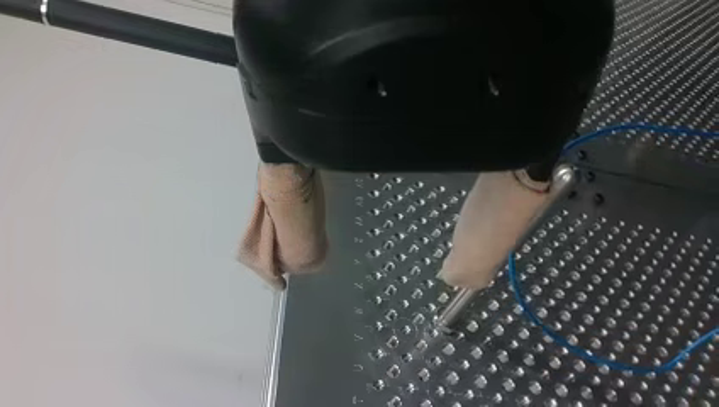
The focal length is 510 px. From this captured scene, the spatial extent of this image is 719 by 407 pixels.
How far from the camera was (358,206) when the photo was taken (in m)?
0.408

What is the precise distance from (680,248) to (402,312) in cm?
30.1

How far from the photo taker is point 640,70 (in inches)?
27.45

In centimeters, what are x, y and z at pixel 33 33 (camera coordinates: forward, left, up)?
(43.8, 28.3, 15.9)

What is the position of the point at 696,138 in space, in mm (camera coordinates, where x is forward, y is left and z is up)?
(624, -400, 98)

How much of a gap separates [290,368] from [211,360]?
47 mm

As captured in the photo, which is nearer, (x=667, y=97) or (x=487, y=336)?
(x=487, y=336)

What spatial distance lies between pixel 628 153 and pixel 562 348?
0.939ft

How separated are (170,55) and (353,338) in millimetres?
312

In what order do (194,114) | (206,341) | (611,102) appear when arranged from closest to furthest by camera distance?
(206,341)
(194,114)
(611,102)

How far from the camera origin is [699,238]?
0.503 metres

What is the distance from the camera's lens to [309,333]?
32.9 cm

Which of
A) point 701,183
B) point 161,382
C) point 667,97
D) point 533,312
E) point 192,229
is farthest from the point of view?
point 667,97

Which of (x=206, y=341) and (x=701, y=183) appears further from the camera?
(x=701, y=183)

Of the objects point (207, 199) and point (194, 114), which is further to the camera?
point (194, 114)

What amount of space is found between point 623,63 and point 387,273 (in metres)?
0.523

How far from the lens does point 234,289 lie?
1.107 ft

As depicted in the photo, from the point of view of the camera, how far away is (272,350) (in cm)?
31.8

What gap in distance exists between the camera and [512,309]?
15.27 inches

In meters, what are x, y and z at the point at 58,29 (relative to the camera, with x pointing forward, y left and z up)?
(0.473, 0.282, 0.174)

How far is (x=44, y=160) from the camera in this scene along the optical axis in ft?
1.179

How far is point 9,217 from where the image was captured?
0.324 metres

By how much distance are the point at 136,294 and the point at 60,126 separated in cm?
15.8
